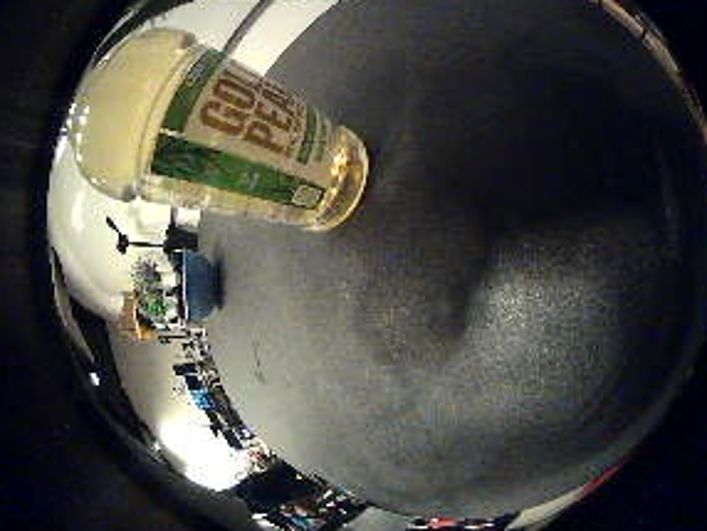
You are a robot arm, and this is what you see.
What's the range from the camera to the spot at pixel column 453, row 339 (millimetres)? 81
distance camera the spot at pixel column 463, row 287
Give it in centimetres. 7.7
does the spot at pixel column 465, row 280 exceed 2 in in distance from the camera yep
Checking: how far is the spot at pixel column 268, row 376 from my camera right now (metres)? 0.214
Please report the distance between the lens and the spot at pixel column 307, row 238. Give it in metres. 0.147
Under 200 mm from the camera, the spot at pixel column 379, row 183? yep
